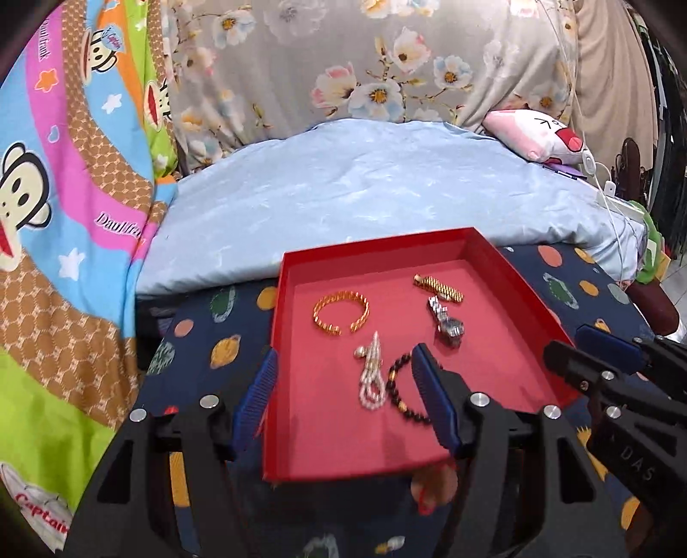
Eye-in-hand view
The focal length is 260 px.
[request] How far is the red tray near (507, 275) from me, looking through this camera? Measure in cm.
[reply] 24.5 centimeters
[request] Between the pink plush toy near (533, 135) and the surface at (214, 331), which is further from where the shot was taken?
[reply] the pink plush toy near (533, 135)
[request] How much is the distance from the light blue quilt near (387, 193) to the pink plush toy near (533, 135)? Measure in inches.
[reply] 27.7 inches
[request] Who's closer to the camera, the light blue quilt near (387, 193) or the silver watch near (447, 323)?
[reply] the silver watch
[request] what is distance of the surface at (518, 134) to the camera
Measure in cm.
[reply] 68.6 centimeters
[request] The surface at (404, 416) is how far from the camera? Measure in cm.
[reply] 18.5 centimeters
